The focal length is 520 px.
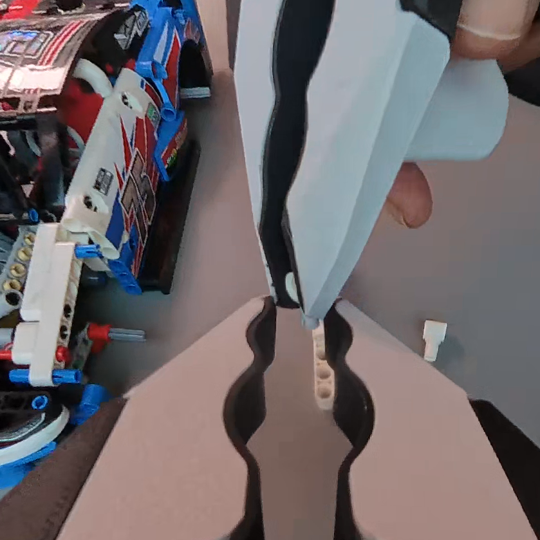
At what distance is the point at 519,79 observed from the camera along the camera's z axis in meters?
0.277

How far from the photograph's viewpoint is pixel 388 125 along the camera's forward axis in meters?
0.109

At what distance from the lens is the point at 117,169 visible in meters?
0.229

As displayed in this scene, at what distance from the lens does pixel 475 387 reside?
0.182m

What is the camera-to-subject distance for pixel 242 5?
0.150m

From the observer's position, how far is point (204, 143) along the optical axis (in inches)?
11.79

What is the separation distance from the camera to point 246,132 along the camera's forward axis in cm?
14.2
